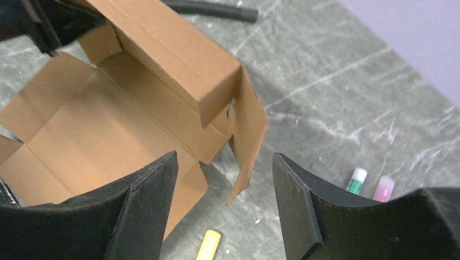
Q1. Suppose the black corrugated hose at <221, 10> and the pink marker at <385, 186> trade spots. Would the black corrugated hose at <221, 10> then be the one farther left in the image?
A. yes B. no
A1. B

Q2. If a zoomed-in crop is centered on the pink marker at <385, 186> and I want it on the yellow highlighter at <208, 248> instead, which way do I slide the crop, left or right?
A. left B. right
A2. A

